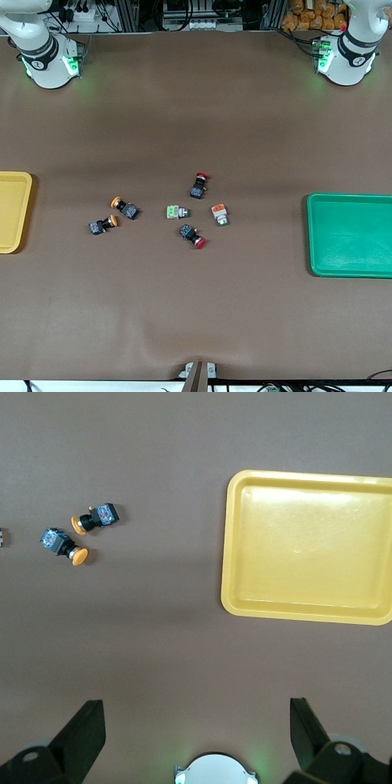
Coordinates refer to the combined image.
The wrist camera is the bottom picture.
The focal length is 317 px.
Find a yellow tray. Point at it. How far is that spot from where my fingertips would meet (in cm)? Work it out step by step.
Where the fingertips would meet: pixel (197, 704), depth: about 16.4 cm
Yellow tray: pixel (320, 547), depth: about 59.2 cm
Ahead = object depth - fingertip depth = 59.2 - 16.4 = 42.8 cm
Right of the fingertips: about 20.3 cm
Down from the fingertips: about -13.8 cm
Distance = sqrt(ahead^2 + right^2 + down^2) = sqrt(42.8^2 + 20.3^2 + (-13.8)^2) = 49.3 cm
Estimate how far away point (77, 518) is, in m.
0.581
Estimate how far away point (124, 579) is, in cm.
62.6
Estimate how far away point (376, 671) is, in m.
0.644
